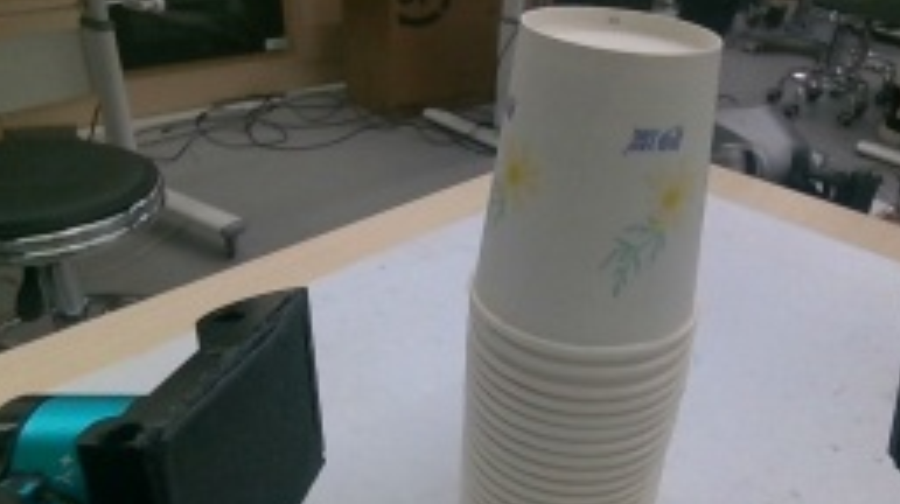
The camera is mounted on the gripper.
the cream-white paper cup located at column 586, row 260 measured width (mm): 54
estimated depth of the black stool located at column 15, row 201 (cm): 93.3
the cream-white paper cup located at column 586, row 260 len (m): 0.090
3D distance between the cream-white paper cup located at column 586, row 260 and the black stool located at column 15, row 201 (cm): 99.6
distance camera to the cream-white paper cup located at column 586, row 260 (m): 0.200
